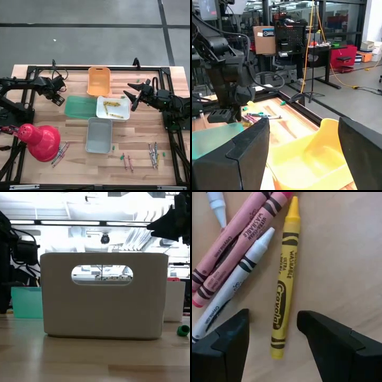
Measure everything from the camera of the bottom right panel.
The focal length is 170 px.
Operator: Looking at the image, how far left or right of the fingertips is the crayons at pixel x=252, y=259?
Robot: 0.6 inches left, approximately.
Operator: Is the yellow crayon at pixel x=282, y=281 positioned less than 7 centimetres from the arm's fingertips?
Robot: yep
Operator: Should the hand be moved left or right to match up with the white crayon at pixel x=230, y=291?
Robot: I'm going with left.
